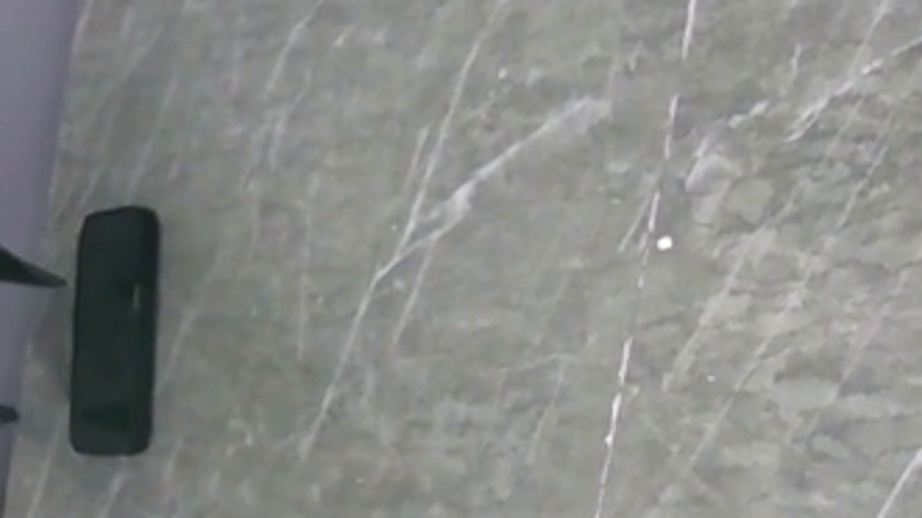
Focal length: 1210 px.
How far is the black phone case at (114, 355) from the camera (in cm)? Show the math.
Actual span ~ 14.8 cm
Endpoints: (110, 455), (120, 211)
Span in the image = sqrt((120 - 110)**2 + (455 - 211)**2) = 244 px
Depth = focal length * actual span / span in the image = 1210 * 14.8 / 244 = 73.4 cm
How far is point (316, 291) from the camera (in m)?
0.633
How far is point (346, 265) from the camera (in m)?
0.619
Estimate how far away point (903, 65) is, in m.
0.437
